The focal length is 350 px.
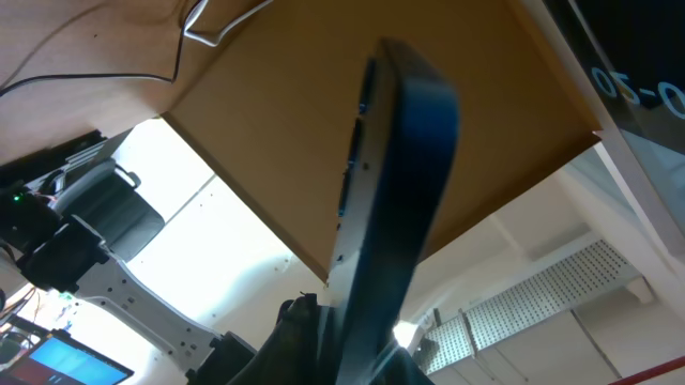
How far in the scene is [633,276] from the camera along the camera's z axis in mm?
1937

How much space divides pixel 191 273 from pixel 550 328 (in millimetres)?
2544

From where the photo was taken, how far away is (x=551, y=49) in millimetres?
817

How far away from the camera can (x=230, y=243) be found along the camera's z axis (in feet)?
8.697

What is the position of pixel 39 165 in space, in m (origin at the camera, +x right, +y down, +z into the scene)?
(-0.437, -0.040, 0.494)

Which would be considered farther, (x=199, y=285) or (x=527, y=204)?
(x=199, y=285)

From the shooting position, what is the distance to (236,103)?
89.9 centimetres

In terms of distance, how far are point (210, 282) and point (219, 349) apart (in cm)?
248.8

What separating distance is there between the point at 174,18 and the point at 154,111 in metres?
0.387

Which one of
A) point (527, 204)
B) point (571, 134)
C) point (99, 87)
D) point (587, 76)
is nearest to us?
point (99, 87)

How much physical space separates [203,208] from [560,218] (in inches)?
97.01

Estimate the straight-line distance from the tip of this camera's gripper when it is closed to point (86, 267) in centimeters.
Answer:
51.4

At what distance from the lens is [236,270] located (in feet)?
8.941

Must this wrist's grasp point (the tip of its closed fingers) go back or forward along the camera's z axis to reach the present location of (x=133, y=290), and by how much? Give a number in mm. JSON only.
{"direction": "forward", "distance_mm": 384}

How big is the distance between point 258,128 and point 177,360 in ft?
1.969

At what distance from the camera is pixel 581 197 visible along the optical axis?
1908mm

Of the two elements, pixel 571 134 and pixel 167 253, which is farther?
pixel 167 253

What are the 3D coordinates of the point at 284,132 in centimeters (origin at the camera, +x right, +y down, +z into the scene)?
(-15.5, -16.0, 91.4)

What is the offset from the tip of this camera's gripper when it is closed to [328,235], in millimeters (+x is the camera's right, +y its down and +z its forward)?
(-43, 91, 921)

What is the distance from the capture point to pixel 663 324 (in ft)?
6.509

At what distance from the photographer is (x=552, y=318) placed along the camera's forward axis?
202.3 cm

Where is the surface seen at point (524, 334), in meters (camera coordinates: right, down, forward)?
(1.090, 0.847, 2.067)

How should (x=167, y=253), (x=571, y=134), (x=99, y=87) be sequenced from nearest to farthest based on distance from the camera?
(x=99, y=87) → (x=571, y=134) → (x=167, y=253)

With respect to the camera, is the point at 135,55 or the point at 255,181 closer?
the point at 135,55

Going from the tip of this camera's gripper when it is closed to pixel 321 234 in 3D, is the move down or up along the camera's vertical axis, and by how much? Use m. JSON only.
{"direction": "down", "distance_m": 0.088}

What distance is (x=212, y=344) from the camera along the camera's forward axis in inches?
19.26

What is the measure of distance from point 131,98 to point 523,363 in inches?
96.50
